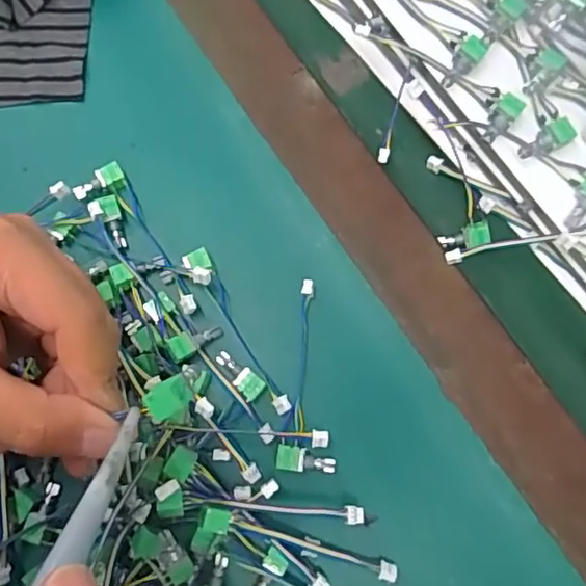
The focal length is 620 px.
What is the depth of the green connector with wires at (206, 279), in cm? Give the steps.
Opposite edges: (190, 252), (286, 415)
Actual span ≈ 9.7 cm
Apparent span = √((286 - 190)² + (415 - 252)²) = 189 px
Distance from the camera = focal length × actual span / apparent span = 620 × 9.7 / 189 = 31.8 cm
